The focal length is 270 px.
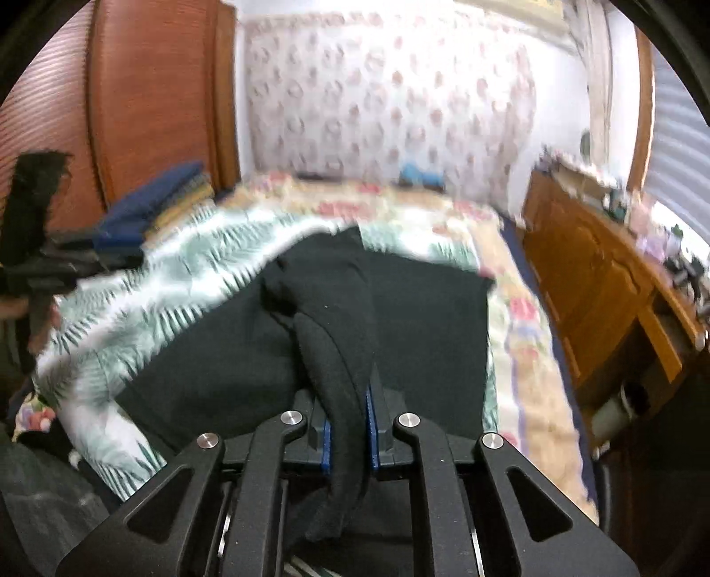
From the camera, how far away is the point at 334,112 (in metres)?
1.769

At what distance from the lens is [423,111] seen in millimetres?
1626

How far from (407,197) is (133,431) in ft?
4.635

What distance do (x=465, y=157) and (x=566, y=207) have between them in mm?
859

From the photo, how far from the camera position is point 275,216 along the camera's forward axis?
0.477 m

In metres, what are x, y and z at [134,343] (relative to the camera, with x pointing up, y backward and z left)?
(-0.056, -0.235, 0.241)

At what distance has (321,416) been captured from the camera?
8.1 centimetres

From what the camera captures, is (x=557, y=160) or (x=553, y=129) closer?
(x=557, y=160)

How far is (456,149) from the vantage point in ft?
5.635

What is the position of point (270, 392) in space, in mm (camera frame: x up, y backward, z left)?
(-65, -166, 51)

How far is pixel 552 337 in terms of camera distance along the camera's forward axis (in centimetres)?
61.9

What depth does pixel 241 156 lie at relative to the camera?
213.4 cm

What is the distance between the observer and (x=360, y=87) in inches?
63.27

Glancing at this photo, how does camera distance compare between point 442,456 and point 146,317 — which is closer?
point 442,456

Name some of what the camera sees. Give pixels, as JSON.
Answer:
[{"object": "louvred wardrobe", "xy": [147, 98]}]

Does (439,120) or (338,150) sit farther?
(338,150)

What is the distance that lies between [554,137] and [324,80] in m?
1.847

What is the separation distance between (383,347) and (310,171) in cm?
220.3
